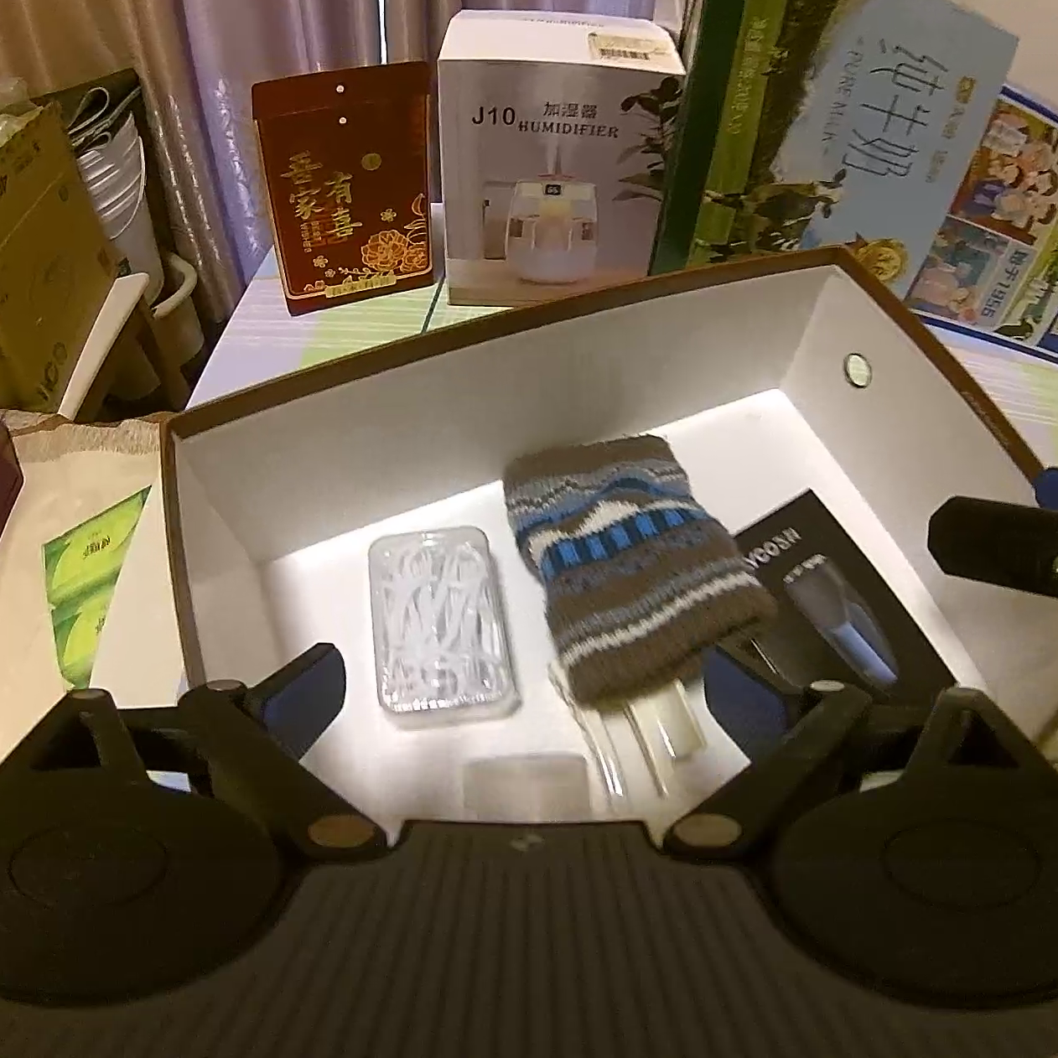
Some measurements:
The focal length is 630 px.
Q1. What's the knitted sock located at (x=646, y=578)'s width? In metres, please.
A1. about 0.08m

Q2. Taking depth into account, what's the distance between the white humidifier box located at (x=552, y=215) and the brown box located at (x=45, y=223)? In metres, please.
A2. about 0.91m

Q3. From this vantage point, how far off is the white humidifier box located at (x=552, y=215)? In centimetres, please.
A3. about 35cm

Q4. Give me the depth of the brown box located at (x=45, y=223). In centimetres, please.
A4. about 71cm

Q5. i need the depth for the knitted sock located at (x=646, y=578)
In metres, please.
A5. about 0.25m

